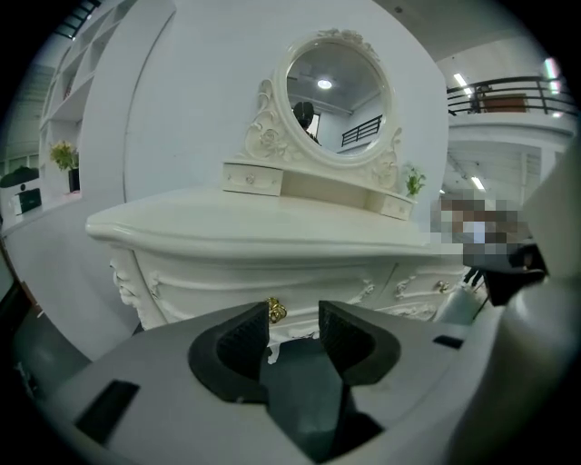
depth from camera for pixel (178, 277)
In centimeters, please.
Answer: 11.3 centimeters
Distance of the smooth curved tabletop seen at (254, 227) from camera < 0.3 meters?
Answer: Yes
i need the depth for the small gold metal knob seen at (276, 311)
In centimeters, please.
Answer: 15.4 centimeters
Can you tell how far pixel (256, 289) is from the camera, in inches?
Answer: 5.7 inches
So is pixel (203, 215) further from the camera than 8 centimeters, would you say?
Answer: Yes
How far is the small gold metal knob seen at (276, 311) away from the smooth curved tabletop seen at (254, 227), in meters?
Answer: 0.105 meters
